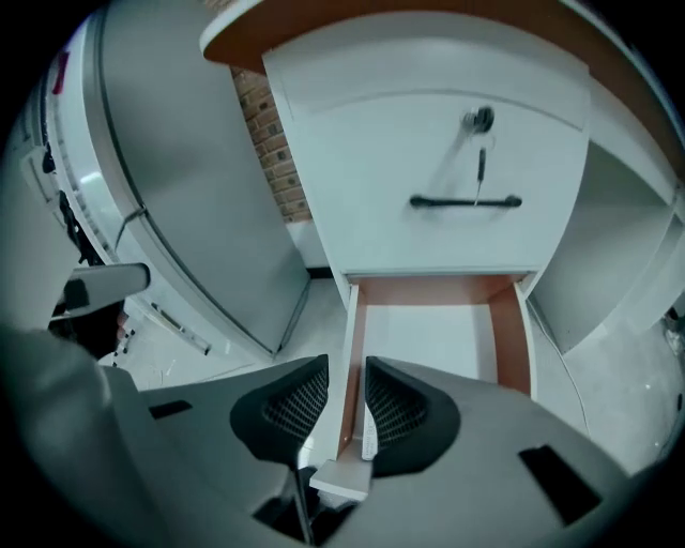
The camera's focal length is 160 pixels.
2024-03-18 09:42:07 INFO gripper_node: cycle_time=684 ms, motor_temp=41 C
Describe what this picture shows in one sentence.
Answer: A fisheye view from a gripper shows its two dark-padded fingers in front of a white cabinet with an open, empty-looking lower compartment, beside a large grey appliance-like unit and a patch of brick wall.
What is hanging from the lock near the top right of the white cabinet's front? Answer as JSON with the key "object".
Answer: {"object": "key"}
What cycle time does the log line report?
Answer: The log line reports a cycle time of 684 ms.
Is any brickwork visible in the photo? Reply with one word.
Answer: Yes
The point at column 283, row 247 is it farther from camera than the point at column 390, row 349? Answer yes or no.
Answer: Yes.
